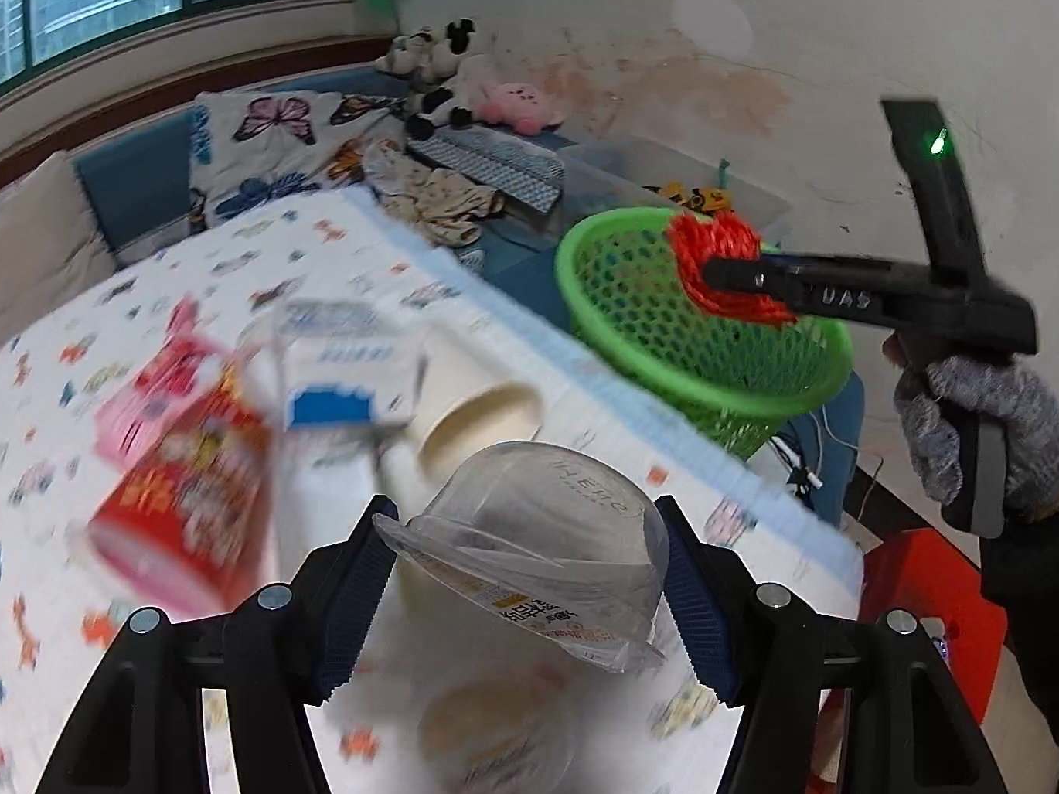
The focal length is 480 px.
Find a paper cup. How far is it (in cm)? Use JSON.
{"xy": [471, 403], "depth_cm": 23.4}
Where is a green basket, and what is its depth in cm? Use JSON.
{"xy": [703, 364], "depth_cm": 54.9}
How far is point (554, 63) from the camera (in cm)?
106.8
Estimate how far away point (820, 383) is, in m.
0.32
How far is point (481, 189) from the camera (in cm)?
110.9
